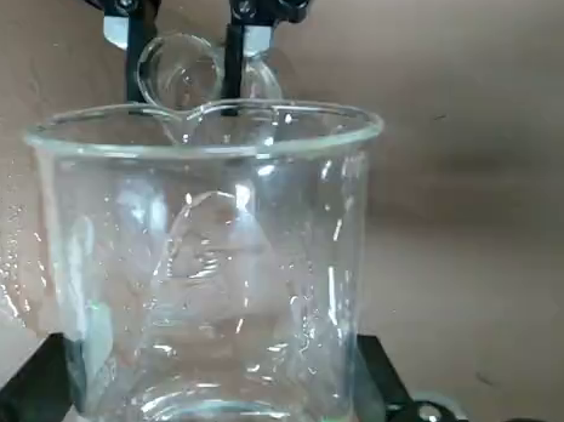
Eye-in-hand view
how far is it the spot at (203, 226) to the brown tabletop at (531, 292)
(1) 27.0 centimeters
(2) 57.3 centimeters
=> 1
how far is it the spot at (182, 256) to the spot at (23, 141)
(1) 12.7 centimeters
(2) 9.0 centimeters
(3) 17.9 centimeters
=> 3
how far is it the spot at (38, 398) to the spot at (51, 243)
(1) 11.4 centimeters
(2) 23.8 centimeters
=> 2
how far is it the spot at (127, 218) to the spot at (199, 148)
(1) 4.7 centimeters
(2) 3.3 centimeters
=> 1
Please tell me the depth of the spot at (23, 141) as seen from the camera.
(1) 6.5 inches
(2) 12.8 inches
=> 2
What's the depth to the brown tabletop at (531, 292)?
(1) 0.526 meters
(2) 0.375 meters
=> 2
